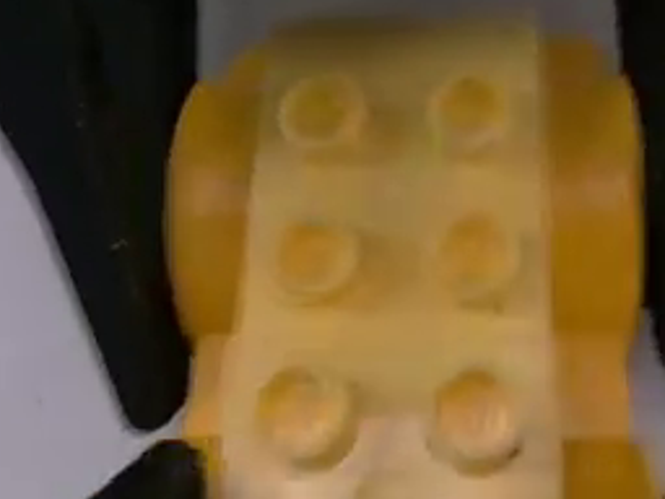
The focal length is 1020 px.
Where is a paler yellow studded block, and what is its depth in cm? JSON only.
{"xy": [409, 204], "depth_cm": 10.6}
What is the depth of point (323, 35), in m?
0.118
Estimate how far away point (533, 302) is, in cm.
10.1
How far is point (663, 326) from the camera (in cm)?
11.9
